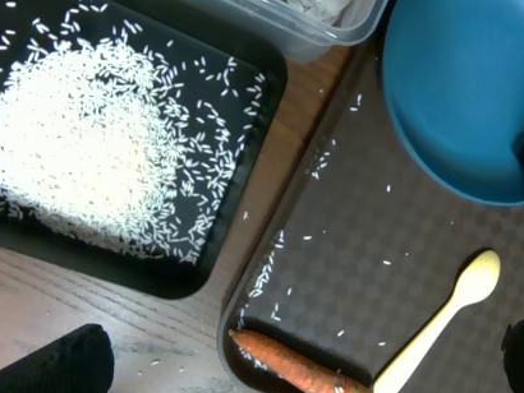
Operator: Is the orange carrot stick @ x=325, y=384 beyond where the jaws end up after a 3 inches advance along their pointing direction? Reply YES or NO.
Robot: YES
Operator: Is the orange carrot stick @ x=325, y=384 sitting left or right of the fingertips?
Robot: Looks like right.
